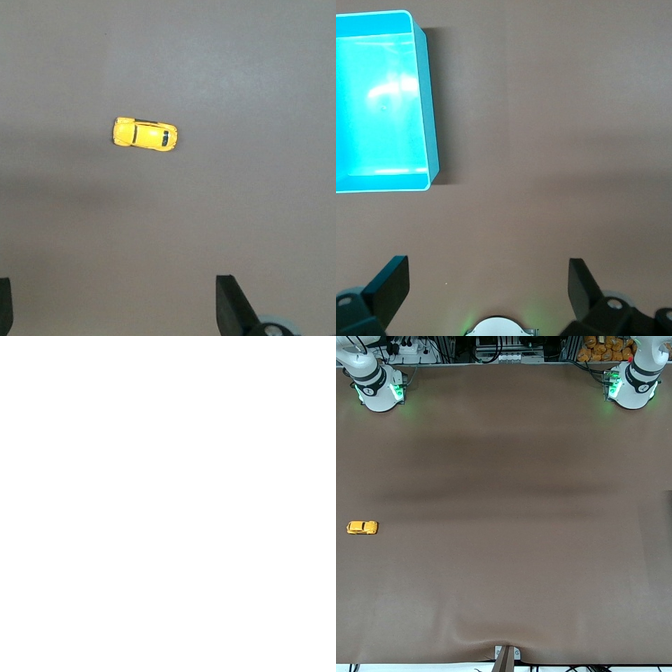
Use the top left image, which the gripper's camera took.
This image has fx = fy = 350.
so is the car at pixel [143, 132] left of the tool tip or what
no
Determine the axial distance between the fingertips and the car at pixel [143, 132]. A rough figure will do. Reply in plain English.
Looking down the gripper's axis, the fingertips are behind the car at pixel [143, 132] by 0.40 meters.
